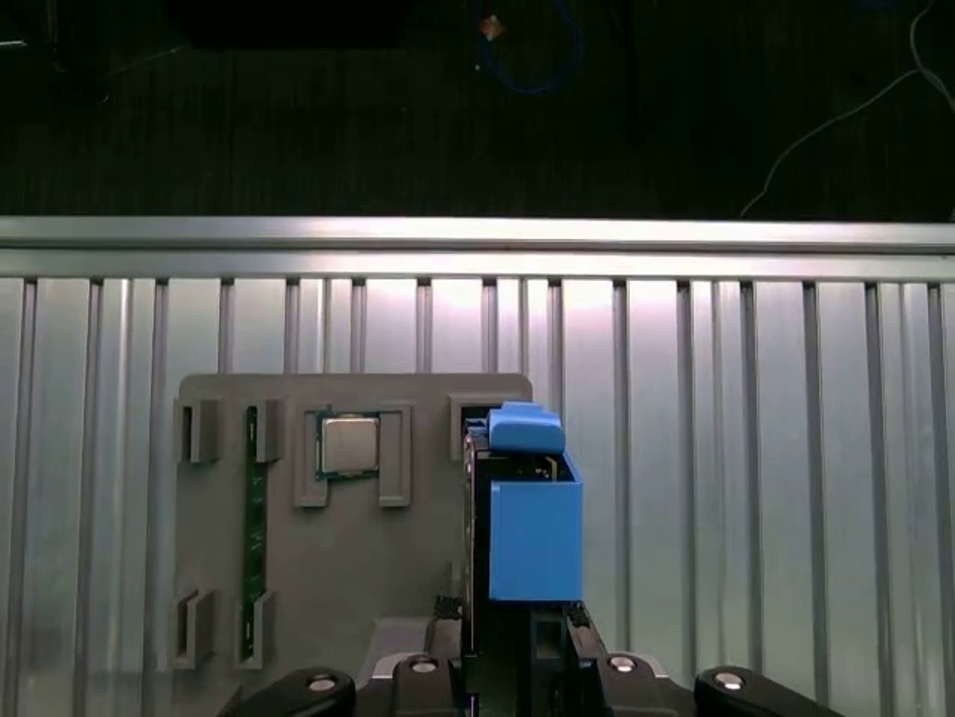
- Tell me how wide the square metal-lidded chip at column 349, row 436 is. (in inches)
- 1.2 in
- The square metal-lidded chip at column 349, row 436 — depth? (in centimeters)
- 33.3 cm
